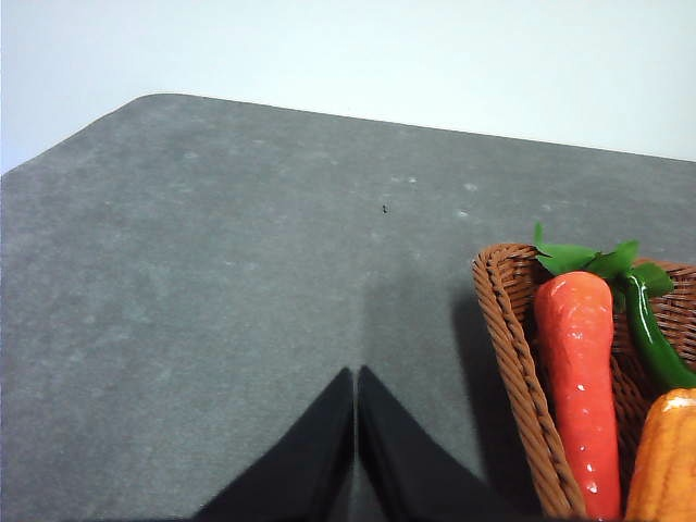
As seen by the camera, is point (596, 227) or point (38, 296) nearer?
point (38, 296)

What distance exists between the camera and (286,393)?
27.6 cm

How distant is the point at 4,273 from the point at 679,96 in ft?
2.63

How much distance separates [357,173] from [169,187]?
0.649 feet

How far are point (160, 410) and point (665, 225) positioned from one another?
517 millimetres

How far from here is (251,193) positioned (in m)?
0.48

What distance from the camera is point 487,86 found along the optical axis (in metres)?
0.69

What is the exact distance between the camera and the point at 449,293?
37.8 centimetres

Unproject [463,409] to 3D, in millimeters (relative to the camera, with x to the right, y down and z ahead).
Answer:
(58, 85, 282)

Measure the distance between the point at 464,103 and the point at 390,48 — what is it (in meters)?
0.13

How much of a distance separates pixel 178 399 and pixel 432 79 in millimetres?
570

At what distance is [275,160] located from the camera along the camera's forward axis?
555mm

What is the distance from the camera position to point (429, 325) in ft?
1.12

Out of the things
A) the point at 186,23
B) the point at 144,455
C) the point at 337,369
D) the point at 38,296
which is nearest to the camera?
the point at 144,455

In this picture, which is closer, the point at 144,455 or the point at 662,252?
the point at 144,455

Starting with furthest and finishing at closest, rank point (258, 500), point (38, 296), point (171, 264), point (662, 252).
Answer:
point (662, 252)
point (171, 264)
point (38, 296)
point (258, 500)

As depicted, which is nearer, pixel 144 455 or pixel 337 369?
pixel 144 455

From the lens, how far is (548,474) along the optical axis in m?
0.18

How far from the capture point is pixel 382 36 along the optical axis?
26.08 inches

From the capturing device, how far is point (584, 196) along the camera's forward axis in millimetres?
572

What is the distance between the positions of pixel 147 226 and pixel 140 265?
5.8 centimetres

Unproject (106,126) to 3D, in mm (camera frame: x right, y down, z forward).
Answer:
(-301, -157, 584)

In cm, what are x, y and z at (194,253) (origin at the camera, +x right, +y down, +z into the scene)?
(-12.9, -0.5, 38.1)
